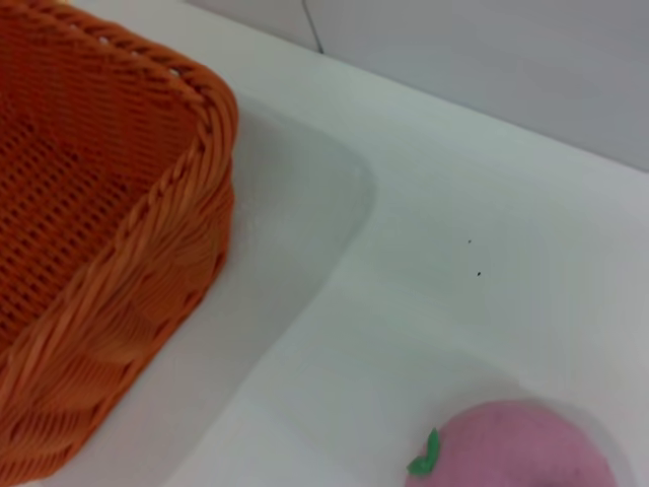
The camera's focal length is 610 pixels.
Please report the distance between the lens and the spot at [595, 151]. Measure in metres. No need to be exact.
0.40 metres.
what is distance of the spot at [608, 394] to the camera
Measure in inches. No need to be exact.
14 inches.
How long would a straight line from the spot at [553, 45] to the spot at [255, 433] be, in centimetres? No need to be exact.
27 centimetres.
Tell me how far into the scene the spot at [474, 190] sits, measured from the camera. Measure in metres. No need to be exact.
0.41 metres.
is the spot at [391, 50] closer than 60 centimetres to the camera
Yes.
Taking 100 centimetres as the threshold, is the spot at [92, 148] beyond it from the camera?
No.
